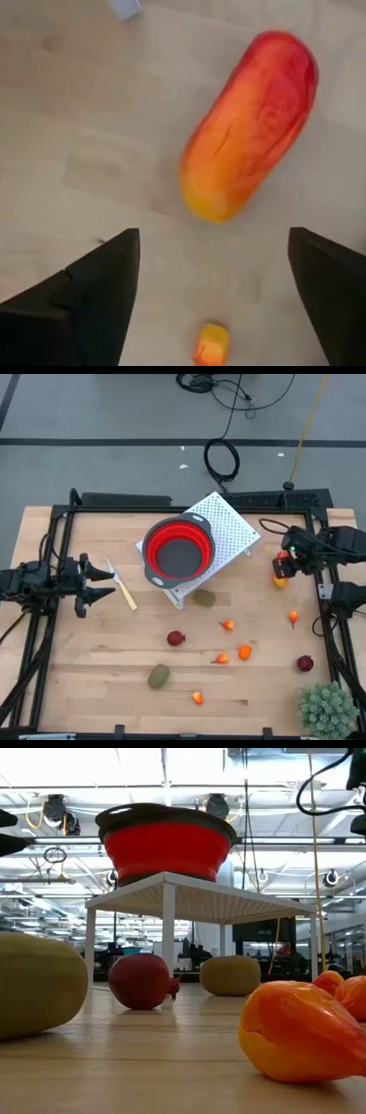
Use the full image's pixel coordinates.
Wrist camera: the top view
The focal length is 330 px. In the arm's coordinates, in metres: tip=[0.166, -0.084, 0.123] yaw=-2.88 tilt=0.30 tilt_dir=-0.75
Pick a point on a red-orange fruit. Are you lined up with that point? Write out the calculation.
Red-orange fruit: at (249, 124)
Spot straight below the gripper: (223, 200)
Gap right in the image ≈ 0.014 m
Gap up in the image ≈ 0.044 m
Image right, in the arm's axes = (cos(yaw), sin(yaw)) = (cos(-2.88), sin(-2.88)) = (-0.966, -0.259)
Image up, in the arm's axes = (-sin(yaw), cos(yaw)) = (0.259, -0.966)
Move = gap right × image right + gap up × image up = 0.014 × (-0.966, -0.259) + 0.044 × (0.259, -0.966) = (-0.002, -0.046) m
New position = tip + move = (0.166, -0.084) + (-0.002, -0.046) = (0.164, -0.130) m
Length of the move = √((-0.002)² + (-0.046)²) = 0.046 m
Lined up (within 0.02 m)? 0.046 ≥ 0.02, so no
